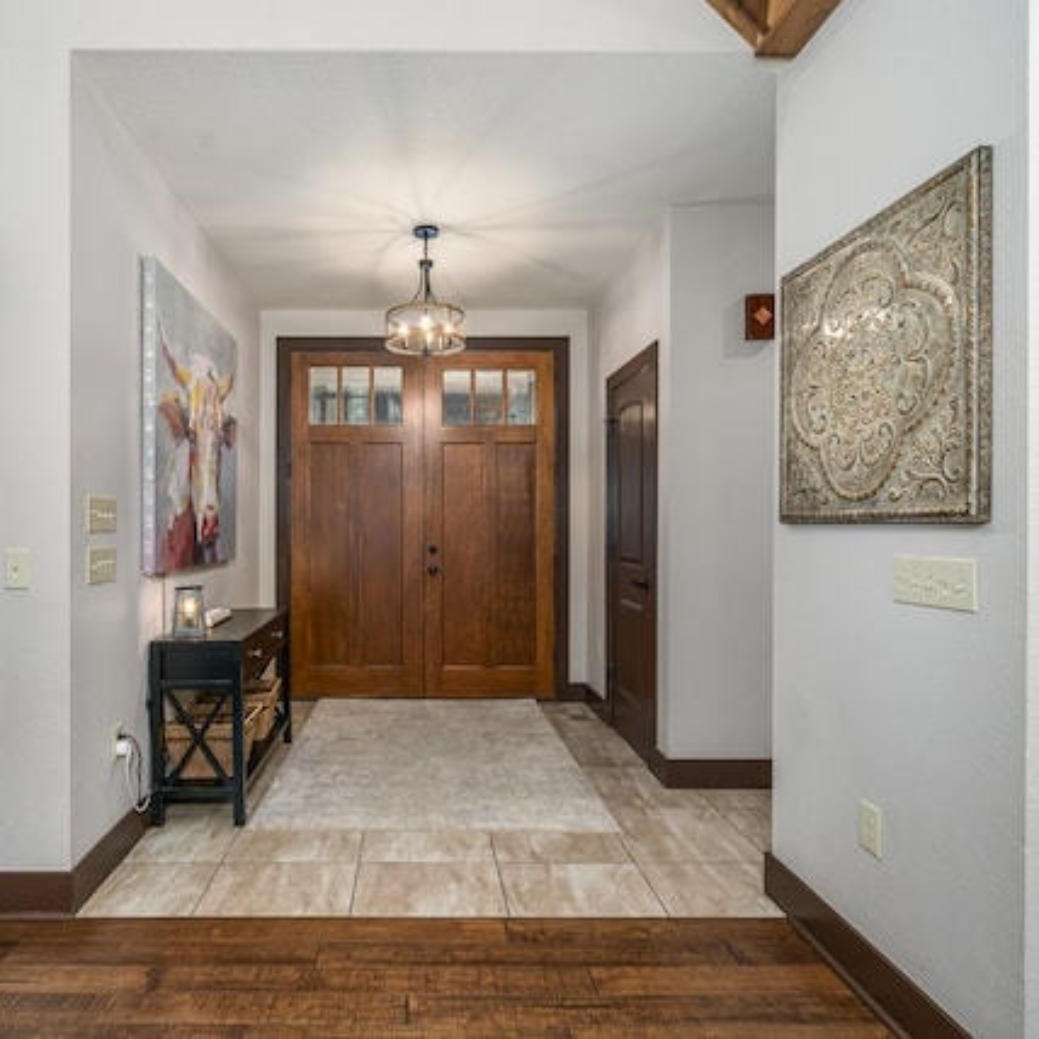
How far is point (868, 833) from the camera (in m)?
2.086
